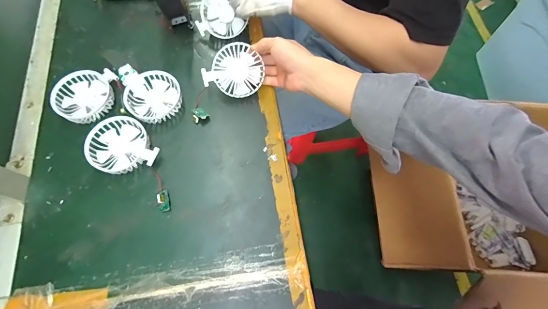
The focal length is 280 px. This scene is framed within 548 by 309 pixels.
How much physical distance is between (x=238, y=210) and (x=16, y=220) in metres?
0.322

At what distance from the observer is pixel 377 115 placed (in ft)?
1.162

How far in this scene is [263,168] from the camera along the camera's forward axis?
0.441 metres

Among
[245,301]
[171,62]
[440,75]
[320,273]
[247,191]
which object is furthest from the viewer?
[440,75]

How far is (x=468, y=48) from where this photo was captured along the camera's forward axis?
142.8 centimetres

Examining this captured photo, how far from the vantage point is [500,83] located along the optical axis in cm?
126.7

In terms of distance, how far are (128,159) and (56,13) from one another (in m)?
0.384

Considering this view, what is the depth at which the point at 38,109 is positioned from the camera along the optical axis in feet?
1.511

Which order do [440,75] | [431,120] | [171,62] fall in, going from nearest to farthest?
[431,120] < [171,62] < [440,75]

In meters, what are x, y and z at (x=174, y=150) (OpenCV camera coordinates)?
(-0.161, -0.007, 0.442)

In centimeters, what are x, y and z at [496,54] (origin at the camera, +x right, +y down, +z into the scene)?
(100.0, -44.9, 125.9)

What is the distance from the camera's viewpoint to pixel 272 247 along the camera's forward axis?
401 mm

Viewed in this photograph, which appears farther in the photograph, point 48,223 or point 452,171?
point 48,223

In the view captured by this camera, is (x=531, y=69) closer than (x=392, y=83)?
No

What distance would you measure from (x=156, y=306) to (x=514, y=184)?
43.9 cm

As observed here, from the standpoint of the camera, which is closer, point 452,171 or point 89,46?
point 452,171

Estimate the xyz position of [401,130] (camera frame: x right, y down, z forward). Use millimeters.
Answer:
(159, -30, 347)

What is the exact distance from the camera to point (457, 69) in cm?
139.1

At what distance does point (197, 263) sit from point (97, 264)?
0.137m

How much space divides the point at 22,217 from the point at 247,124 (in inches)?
14.22

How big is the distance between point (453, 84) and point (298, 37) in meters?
1.057

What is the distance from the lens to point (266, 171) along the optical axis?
1.442ft

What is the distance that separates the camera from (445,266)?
634 millimetres
